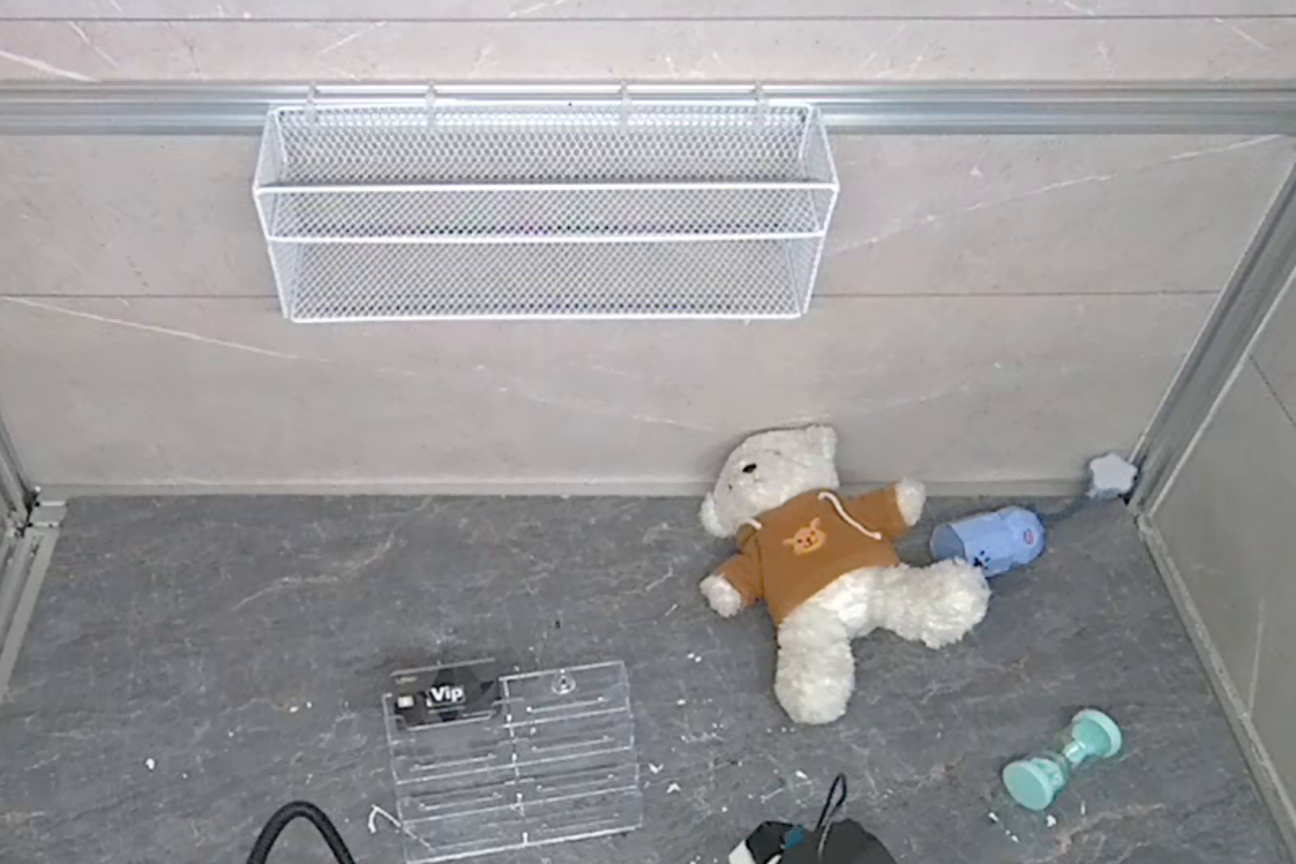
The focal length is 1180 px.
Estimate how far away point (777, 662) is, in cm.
105.2
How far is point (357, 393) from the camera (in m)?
1.18
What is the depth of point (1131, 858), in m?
0.97
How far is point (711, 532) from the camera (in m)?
1.19
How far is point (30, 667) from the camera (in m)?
1.10
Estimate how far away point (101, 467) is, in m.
1.24
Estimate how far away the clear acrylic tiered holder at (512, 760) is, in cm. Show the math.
Opposite edges: (390, 770), (634, 749)
True span ≈ 20.5 cm
Span in pixels = √((634 - 390)² + (770 - 749)²) = 245 px
Distance = focal length · true span / span in pixels = 1180 · 20.5 / 245 = 98.7 cm
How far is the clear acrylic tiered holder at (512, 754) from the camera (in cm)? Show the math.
Opposite edges: (504, 664), (519, 845)
True span ≈ 15.1 cm
Span in pixels = √((519 - 504)² + (845 - 664)²) = 182 px
Distance = focal length · true span / span in pixels = 1180 · 15.1 / 182 = 97.9 cm
